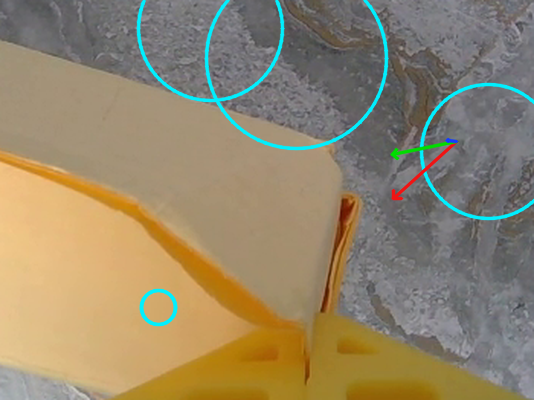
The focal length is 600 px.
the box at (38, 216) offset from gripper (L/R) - Left 1.5 inches
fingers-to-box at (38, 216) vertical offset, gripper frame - Up 0.9 inches
